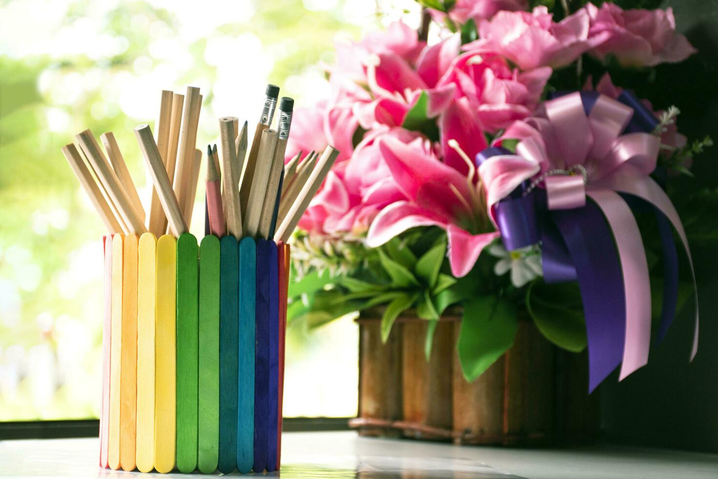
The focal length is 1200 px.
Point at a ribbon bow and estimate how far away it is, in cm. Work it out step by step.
Pixel: (597, 225)
Edges: (551, 99), (640, 367)
Size in the image = sqrt((640 - 551)**2 + (367 - 99)**2) = 282 px
True size ~ 15.5 cm
Distance from the camera = focal length * true size / size in the image = 1200 * 15.5 / 282 = 66.0 cm
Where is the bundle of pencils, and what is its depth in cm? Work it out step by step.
Pixel: (227, 177)
Edges: (74, 173), (327, 173)
Size in the image = 327 - 74 = 253 px
True size ~ 12.4 cm
Distance from the camera = focal length * true size / size in the image = 1200 * 12.4 / 253 = 58.8 cm
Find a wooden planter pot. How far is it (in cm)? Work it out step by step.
Pixel: (477, 405)
Edges: (359, 373), (598, 403)
Size in the image = sqrt((598 - 359)**2 + (403 - 373)**2) = 241 px
True size ~ 15.2 cm
Distance from the camera = focal length * true size / size in the image = 1200 * 15.2 / 241 = 75.7 cm
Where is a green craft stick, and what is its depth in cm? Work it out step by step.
Pixel: (208, 354)
Edges: (208, 472), (210, 235)
Size in the image = sqrt((210 - 208)**2 + (472 - 235)**2) = 237 px
True size ~ 11.2 cm
Distance from the camera = focal length * true size / size in the image = 1200 * 11.2 / 237 = 56.7 cm
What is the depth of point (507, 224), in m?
0.655
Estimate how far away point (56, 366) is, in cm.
91.2
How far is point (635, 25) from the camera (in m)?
0.720
